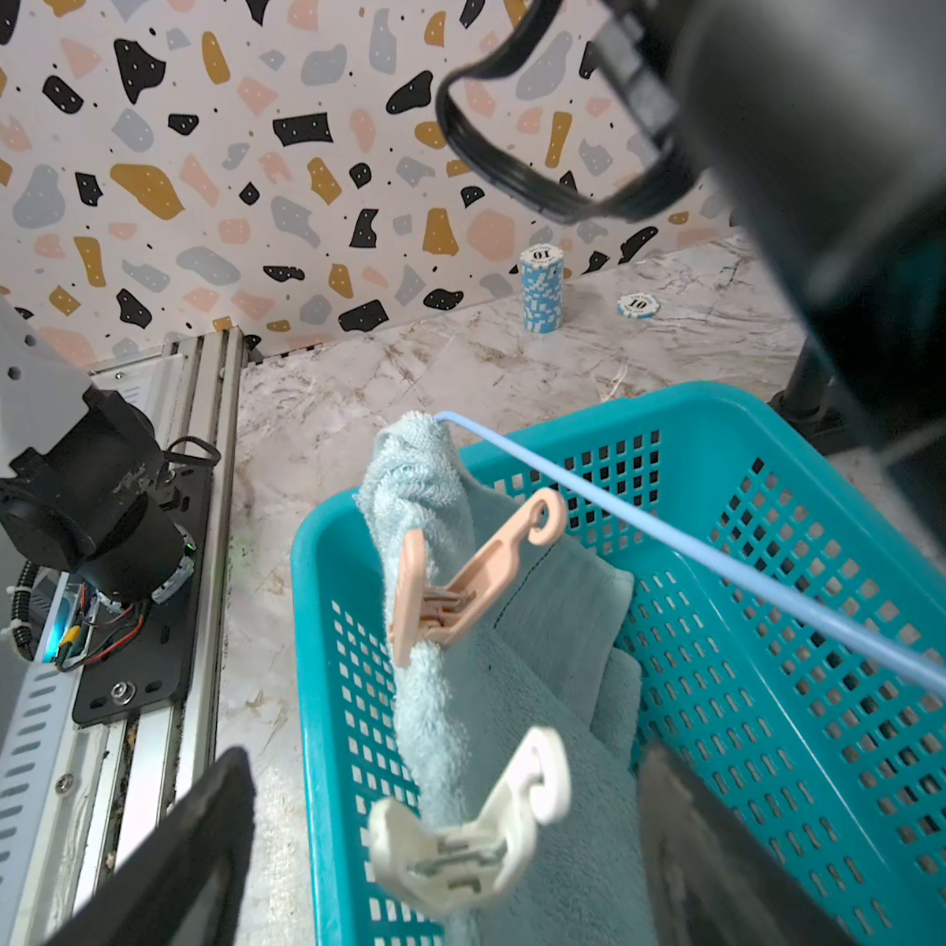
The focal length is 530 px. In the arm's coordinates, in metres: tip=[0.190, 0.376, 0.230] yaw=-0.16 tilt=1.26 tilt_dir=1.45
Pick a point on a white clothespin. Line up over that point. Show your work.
White clothespin: at (449, 869)
Where the gripper would land: (501, 939)
Error right in the picture ≈ -0.003 m
Error up in the picture ≈ -0.010 m, after correcting for the viewing angle (in raw pixels, the point is above the landing spot)
Picture right, in the arm's axes = (cos(yaw), sin(yaw)) = (cos(-0.16), sin(-0.16)) = (0.987, -0.159)
Picture up, in the arm's axes = (-sin(yaw), cos(yaw)) = (0.159, 0.987)
Move = error right × picture right + error up × picture up = -0.003 × (0.987, -0.159) + (-0.010) × (0.159, 0.987) = (-0.005, -0.009) m
Goal = tip + move = (0.190, 0.376) + (-0.005, -0.009) = (0.185, 0.367) m
Distance to move = √((-0.005)² + (-0.009)²) = 0.010 m
Lined up to begin with (within 0.02 m)? 0.010 < 0.02, so yes
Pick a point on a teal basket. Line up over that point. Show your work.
Teal basket: at (927, 825)
Where the gripper would land: (501, 939)
Error right in the picture ≈ 0.184 m
Error up in the picture ≈ 0.031 m
Picture right, in the arm's axes = (cos(yaw), sin(yaw)) = (cos(-0.16), sin(-0.16)) = (0.987, -0.159)
Picture up, in the arm's axes = (-sin(yaw), cos(yaw)) = (0.159, 0.987)
Move = error right × picture right + error up × picture up = 0.184 × (0.987, -0.159) + 0.031 × (0.159, 0.987) = (0.187, 0.001) m
Goal = tip + move = (0.190, 0.376) + (0.187, 0.001) = (0.377, 0.377) m
Distance to move = √(0.187² + 0.001²) = 0.187 m
Lined up to begin with (within 0.02 m)? 0.187 ≥ 0.02, so no
